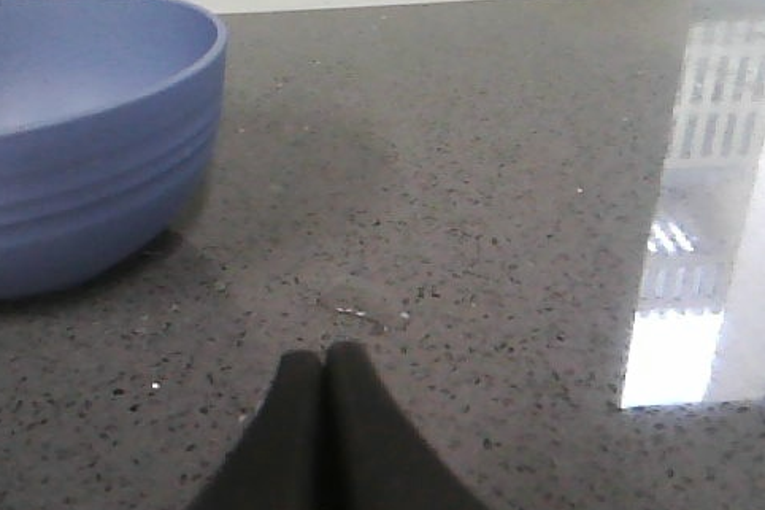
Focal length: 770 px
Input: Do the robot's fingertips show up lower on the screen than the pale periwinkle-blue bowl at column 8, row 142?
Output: Yes.
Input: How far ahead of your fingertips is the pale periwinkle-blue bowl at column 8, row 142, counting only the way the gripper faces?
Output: Looks like 8.1 cm.
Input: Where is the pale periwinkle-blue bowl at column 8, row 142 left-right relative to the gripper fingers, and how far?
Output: 7.5 cm to the left.
